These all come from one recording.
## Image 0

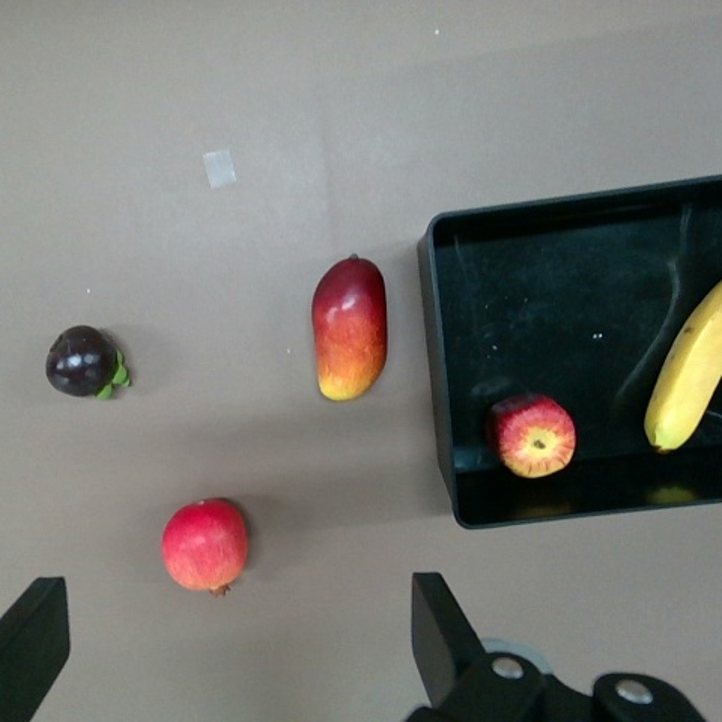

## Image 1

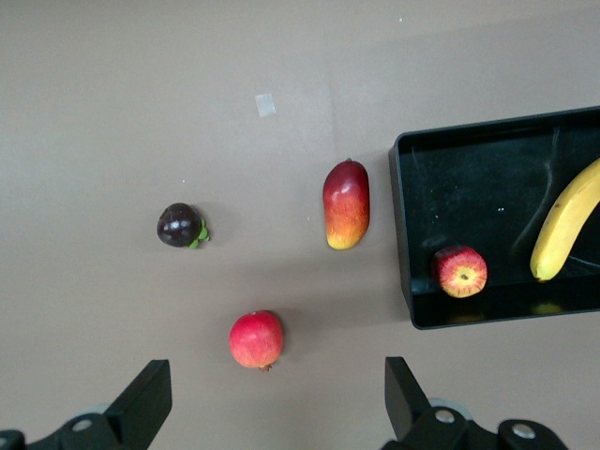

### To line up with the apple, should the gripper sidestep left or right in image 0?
right

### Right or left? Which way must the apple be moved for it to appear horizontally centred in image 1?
left

